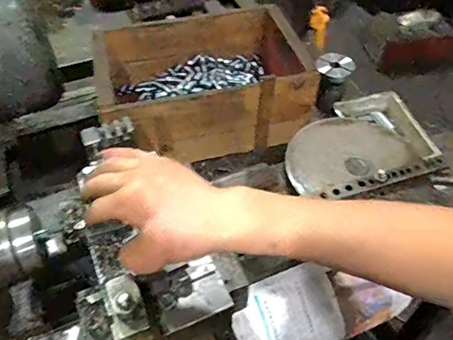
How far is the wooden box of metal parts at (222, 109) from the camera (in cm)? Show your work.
Endpoints: (98, 111), (320, 77)
Physical size ≈ 40.8 cm
Size in pixels = √((320 - 98)² + (111 - 77)²) = 225 px
Focal length ≈ 440 px
Depth = focal length × physical size / size in pixels = 440 × 40.8 / 225 = 79.8 cm
